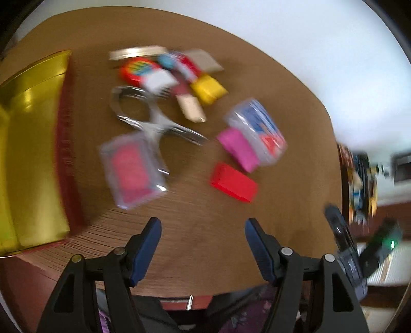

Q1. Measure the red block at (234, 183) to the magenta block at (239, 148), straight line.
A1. ~1.9 inches

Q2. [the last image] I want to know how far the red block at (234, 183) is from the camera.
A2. ~7.2 inches

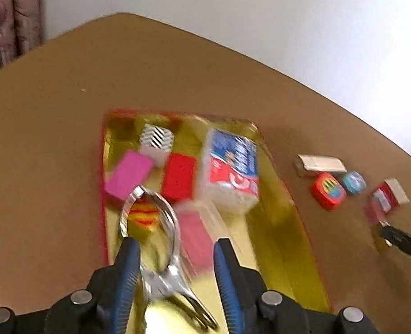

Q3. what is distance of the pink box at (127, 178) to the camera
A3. ~9.9 inches

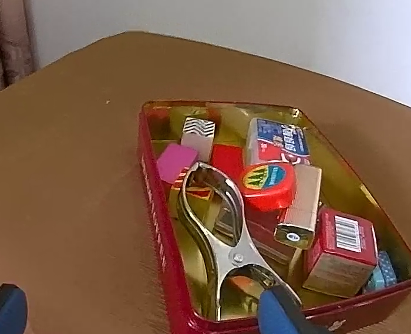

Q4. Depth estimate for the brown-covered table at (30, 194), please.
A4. ~11.8 inches

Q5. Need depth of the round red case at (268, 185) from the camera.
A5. ~10.0 inches

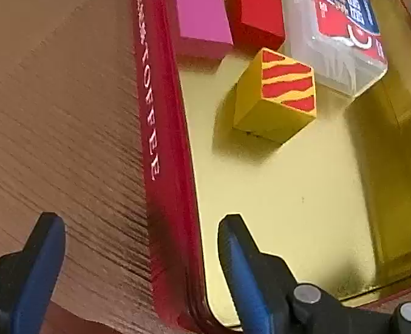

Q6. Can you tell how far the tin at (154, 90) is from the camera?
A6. ~6.2 inches

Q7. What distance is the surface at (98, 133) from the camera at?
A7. ~6.9 inches

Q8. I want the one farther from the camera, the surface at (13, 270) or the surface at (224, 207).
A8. The surface at (224, 207)

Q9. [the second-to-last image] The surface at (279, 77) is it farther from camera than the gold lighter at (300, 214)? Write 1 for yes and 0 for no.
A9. 1

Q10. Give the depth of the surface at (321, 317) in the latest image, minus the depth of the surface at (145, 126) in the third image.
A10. -9.2 inches

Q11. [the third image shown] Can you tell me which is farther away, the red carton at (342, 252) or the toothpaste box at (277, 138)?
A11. The toothpaste box

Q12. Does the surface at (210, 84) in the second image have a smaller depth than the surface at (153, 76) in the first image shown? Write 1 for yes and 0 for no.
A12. 0

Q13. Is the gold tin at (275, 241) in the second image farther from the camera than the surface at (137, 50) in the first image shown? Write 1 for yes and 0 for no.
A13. 1

